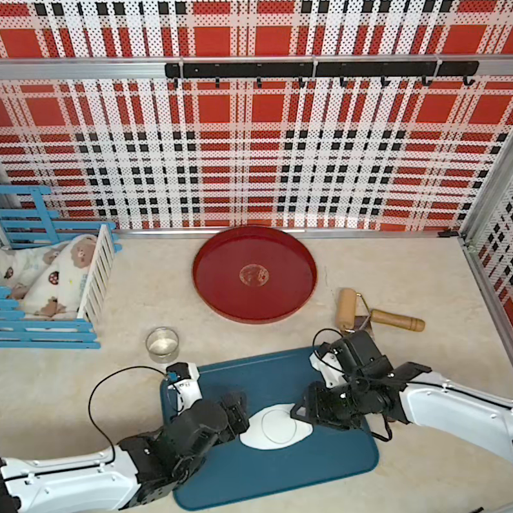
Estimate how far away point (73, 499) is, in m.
0.51
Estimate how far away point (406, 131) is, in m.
1.06
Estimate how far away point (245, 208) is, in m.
1.27
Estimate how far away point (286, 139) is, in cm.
108.5
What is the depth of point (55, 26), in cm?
86.9
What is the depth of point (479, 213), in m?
1.20
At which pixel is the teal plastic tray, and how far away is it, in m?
(166, 389), 0.947 m
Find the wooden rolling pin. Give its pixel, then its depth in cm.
(353, 314), 105.2 cm
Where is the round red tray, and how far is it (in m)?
(262, 275), 1.143 m
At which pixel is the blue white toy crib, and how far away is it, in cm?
(0, 272), 105.9 cm
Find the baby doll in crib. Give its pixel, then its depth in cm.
(48, 280), 105.5 cm
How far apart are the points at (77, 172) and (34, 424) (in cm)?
58.9
